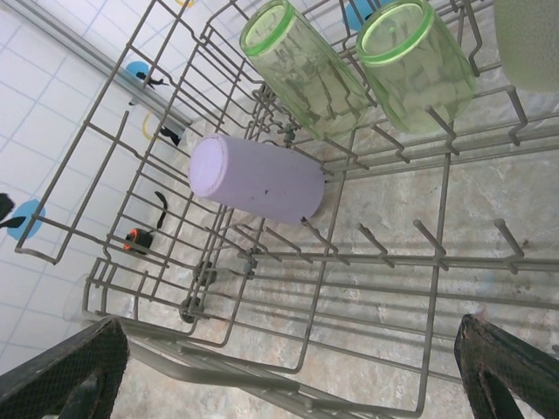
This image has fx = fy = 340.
If the wrist rolled 180 degrees so the camera is upside down, would the light green tumbler near (416, 65) show up to the left or right of the opaque lavender tumbler near (266, 181)?
(A) left
(B) right
-> A
To avoid crossing, the arm entering from the image's right edge should take which object, the opaque lavender tumbler near (266, 181) or the light green tumbler near (416, 65)?
(A) the opaque lavender tumbler
(B) the light green tumbler
-> B
To drag a selection box from the center of the light green tumbler near (416, 65) to the center of the opaque lavender tumbler near (266, 181) in top-origin pixel coordinates, would the y displacement be positive or negative?
(A) negative
(B) positive
-> B
In a coordinate system for this image where y increases upward, would the opaque lavender tumbler near (266, 181) get a higher y value than the light green tumbler near (416, 65)?
(A) yes
(B) no
-> B
